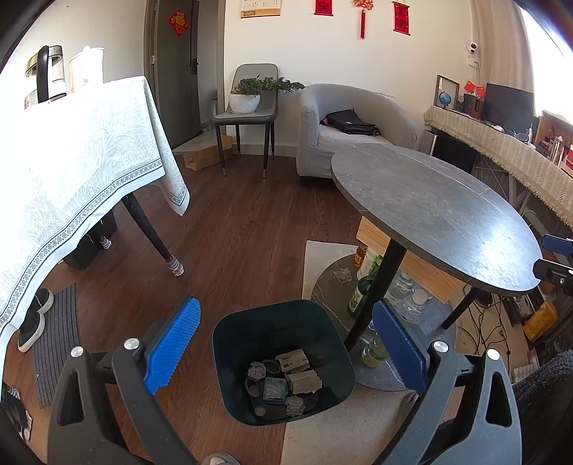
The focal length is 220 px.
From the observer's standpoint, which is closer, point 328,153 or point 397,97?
point 328,153

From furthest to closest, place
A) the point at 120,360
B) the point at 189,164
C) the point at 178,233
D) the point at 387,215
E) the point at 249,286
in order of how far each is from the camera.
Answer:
the point at 189,164 → the point at 178,233 → the point at 249,286 → the point at 387,215 → the point at 120,360

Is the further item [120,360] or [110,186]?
[110,186]

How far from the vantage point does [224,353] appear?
39.5cm

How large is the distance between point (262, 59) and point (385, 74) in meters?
0.978

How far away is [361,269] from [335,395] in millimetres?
372

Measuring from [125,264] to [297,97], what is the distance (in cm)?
160.8

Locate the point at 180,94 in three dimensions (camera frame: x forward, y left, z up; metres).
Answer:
(1.945, 1.201, 1.657)

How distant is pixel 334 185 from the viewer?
143.2 centimetres

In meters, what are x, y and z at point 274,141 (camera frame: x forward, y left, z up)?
(1.683, 0.084, 0.780)

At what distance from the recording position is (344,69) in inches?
50.45

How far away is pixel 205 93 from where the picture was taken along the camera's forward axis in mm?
2283

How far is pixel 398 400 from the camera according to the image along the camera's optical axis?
0.445m

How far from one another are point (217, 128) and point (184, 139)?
132.6cm

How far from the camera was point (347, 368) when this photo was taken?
323 millimetres

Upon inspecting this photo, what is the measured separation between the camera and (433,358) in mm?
61

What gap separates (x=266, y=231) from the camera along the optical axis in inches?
40.87

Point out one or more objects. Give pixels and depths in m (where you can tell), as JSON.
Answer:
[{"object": "crumpled paper", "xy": [342, 275], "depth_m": 0.663}, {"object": "plant", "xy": [247, 107], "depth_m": 1.298}, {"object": "grey armchair", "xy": [370, 103], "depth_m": 1.278}, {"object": "dark teal trash bin", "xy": [283, 361], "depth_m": 0.532}, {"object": "cluttered sideboard", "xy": [501, 150]}, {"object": "round grey table", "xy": [433, 215], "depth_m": 0.246}]
